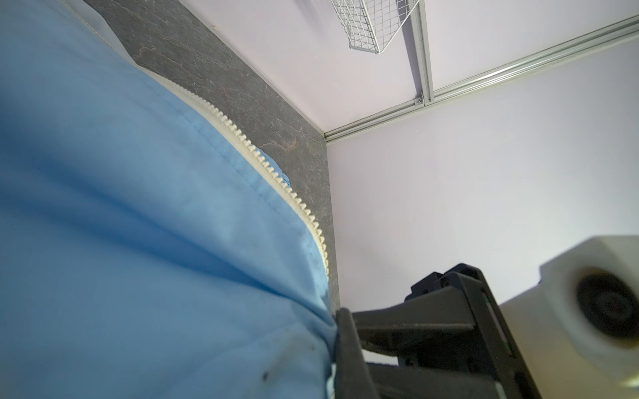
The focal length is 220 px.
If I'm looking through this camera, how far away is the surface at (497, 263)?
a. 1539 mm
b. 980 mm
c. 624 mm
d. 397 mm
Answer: c.
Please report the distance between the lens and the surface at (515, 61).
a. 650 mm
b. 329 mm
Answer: a.
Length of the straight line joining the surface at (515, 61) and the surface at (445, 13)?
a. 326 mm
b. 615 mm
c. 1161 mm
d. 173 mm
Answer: a.
